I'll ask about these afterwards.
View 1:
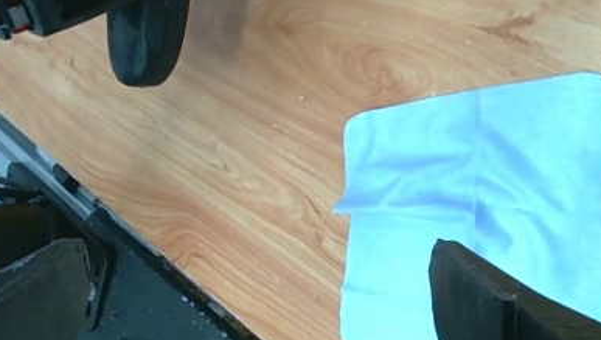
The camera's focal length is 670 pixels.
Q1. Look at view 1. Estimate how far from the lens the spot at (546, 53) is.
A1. 27 centimeters

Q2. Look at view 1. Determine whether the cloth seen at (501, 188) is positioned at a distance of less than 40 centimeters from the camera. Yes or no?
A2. Yes

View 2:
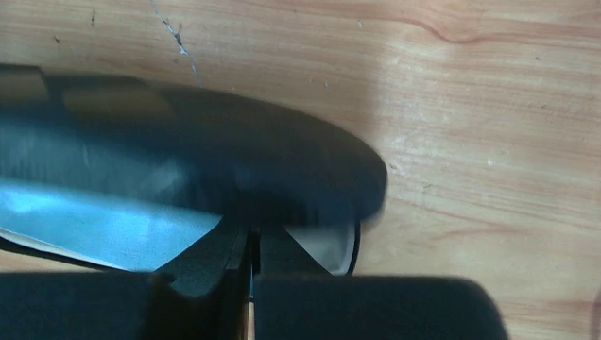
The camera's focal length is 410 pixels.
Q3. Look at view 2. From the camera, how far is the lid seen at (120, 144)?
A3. 13 centimeters

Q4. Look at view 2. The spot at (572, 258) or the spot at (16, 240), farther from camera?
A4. The spot at (16, 240)

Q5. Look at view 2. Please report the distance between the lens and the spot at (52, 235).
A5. 17 centimeters

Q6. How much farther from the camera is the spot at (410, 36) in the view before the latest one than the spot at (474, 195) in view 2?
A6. 17 centimeters

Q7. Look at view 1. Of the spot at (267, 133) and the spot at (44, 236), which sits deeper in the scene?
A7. The spot at (44, 236)

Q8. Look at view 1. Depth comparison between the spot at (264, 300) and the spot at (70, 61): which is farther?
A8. The spot at (70, 61)

